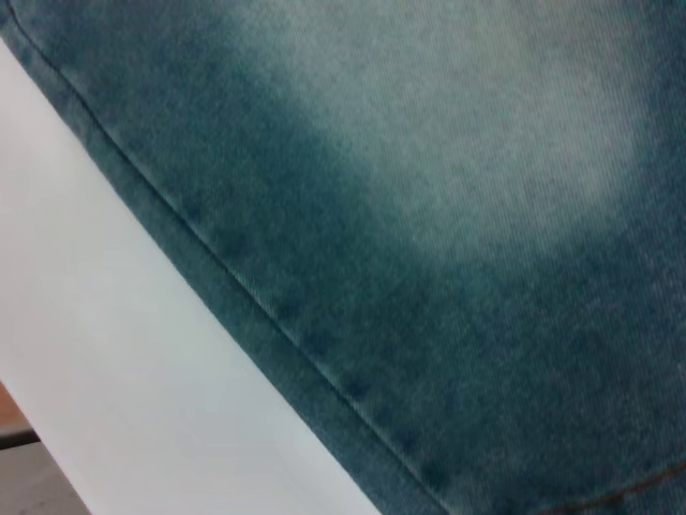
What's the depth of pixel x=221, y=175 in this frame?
23 centimetres.
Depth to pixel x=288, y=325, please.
21 centimetres.
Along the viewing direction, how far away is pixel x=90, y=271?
25 centimetres.
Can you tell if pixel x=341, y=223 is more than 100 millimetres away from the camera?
Yes.
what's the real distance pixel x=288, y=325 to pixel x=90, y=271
9 centimetres.
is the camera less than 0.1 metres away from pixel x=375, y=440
No.
